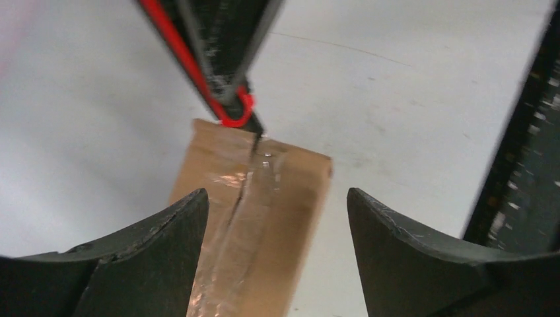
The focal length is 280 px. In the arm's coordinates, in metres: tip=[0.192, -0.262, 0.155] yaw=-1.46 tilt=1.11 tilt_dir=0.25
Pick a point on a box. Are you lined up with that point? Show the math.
Box: at (259, 271)
Where the gripper would land if it went straight down: (293, 197)
Gap right in the image ~ -0.022 m
Gap up in the image ~ -0.045 m
Image right, in the arm's axes = (cos(yaw), sin(yaw)) = (cos(-1.46), sin(-1.46)) = (0.111, -0.994)
Image up, in the arm's axes = (-sin(yaw), cos(yaw)) = (0.994, 0.111)
Move = gap right * image right + gap up * image up = -0.022 * (0.111, -0.994) + (-0.045) * (0.994, 0.111) = (-0.047, 0.017) m
Goal = tip + move = (0.192, -0.262) + (-0.047, 0.017) = (0.145, -0.245) m
Distance to move = sqrt((-0.047)**2 + 0.017**2) = 0.050 m
Lined up (within 0.02 m)? 0.050 >= 0.02, so no
